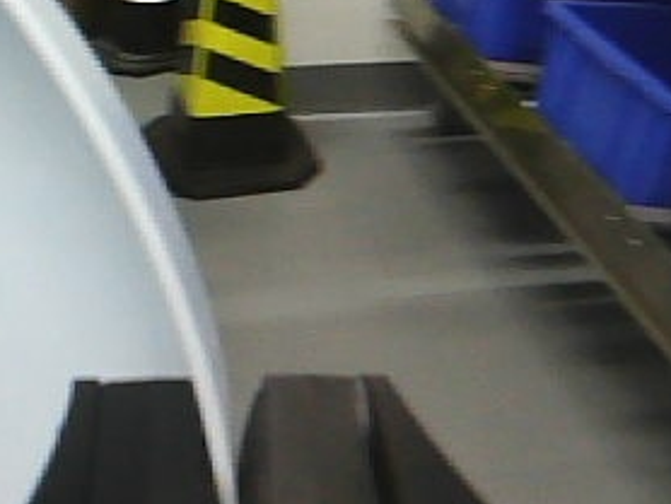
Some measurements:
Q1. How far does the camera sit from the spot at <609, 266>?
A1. around 1.56 m

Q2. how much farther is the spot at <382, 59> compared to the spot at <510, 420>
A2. around 0.73 m

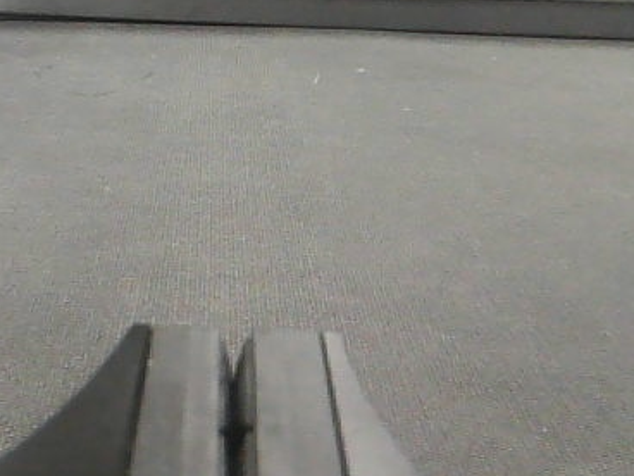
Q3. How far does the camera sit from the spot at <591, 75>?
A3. around 0.87 m

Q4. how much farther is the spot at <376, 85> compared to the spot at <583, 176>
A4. around 0.17 m

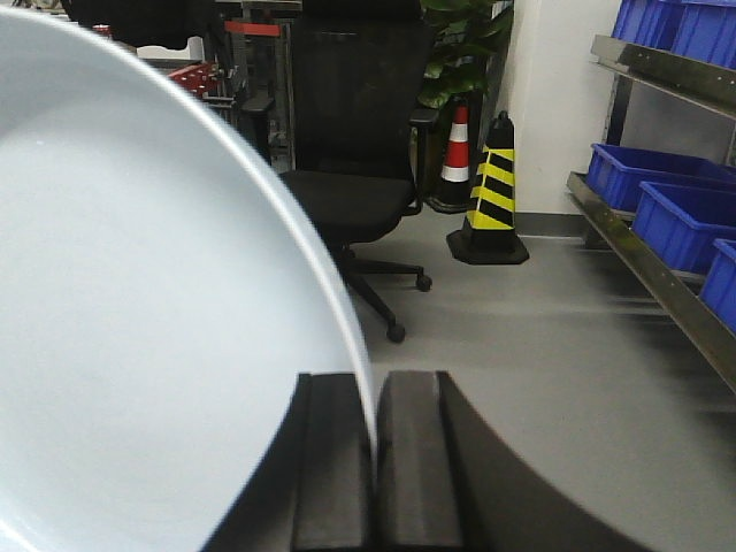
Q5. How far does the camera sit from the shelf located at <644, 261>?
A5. around 1.75 m

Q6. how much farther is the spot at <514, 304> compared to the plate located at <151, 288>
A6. around 1.97 m

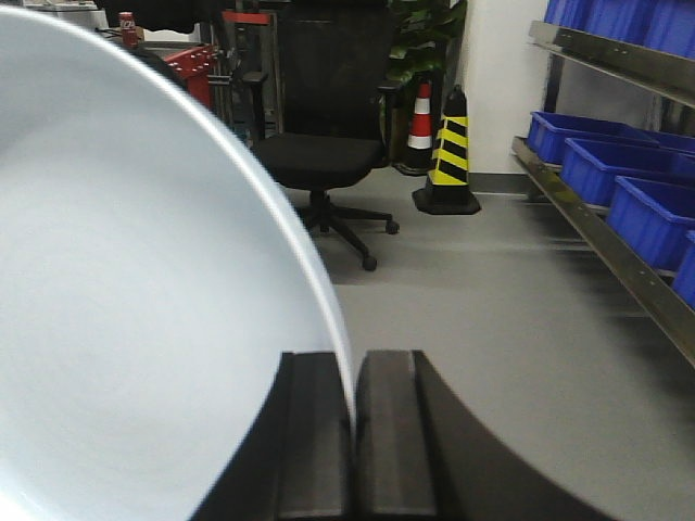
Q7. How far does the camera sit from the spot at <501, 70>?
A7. around 2.69 m

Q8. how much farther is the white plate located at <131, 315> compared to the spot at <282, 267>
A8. around 0.03 m

